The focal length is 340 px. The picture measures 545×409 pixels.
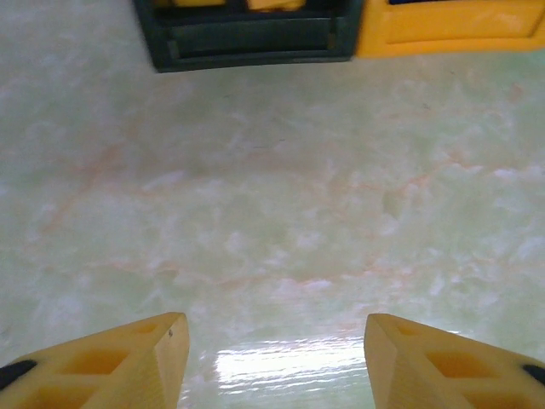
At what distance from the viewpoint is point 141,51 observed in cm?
22.2

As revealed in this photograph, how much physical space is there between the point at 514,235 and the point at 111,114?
11.39 inches

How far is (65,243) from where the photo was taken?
0.220 m

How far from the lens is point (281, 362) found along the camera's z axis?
22.6 cm

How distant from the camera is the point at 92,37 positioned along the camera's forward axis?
0.221m

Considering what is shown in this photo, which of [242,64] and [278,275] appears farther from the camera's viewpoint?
[278,275]

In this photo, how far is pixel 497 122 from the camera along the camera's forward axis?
0.233m

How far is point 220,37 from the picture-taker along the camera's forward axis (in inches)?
7.32

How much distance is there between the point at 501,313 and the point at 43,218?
12.60 inches

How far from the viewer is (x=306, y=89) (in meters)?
0.227

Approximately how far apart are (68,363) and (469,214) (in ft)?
0.803

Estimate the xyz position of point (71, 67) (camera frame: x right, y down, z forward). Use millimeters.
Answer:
(-134, -91, 220)

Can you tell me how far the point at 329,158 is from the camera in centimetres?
22.8

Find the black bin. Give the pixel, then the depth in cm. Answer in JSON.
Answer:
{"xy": [247, 38], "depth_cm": 18.8}

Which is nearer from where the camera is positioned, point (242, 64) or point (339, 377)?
point (242, 64)

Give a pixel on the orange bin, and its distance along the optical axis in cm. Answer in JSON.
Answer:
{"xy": [451, 31], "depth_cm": 19.3}

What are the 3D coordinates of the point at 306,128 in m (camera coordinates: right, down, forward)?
(0.023, -0.051, 0.227)

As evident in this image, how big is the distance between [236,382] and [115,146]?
0.178 metres
